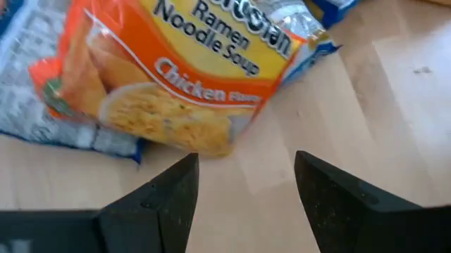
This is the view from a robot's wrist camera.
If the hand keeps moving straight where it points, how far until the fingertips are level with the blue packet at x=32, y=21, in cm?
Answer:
5.9
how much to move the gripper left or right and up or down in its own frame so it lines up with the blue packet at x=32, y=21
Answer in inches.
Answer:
left by 5.1 and up by 2.7
